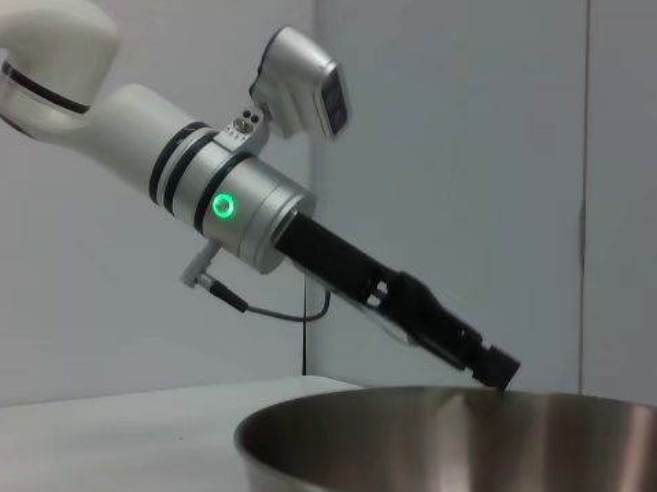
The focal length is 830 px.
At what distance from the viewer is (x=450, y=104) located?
0.865 meters

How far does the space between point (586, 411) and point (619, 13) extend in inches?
15.38

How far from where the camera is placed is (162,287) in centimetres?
93.3

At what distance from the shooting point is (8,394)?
0.830m

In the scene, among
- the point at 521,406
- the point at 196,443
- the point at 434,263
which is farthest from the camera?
the point at 434,263

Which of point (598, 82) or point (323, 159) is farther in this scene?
point (323, 159)

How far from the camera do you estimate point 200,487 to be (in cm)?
57.7

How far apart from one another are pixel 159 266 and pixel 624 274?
49.2cm

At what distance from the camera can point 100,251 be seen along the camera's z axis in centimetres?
88.4

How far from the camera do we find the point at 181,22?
934 mm

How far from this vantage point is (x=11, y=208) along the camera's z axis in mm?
824

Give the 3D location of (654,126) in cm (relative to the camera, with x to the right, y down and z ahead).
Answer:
(25.7, -9.4, 67.4)

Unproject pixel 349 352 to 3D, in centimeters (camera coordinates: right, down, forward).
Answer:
(2.5, 13.1, 101.5)

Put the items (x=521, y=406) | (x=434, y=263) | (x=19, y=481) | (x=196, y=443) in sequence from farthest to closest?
(x=434, y=263)
(x=196, y=443)
(x=19, y=481)
(x=521, y=406)

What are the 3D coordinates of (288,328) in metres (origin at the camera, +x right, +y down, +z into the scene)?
(-0.050, 0.104, 1.047)

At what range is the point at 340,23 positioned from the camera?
1.018 metres

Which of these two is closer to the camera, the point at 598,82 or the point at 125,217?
the point at 598,82

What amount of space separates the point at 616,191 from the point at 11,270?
57.4 cm

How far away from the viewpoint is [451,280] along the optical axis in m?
0.865

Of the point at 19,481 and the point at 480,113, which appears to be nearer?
the point at 19,481

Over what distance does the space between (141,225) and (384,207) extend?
0.275m

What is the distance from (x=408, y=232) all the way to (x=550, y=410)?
471 mm

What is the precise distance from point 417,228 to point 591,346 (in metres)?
0.248
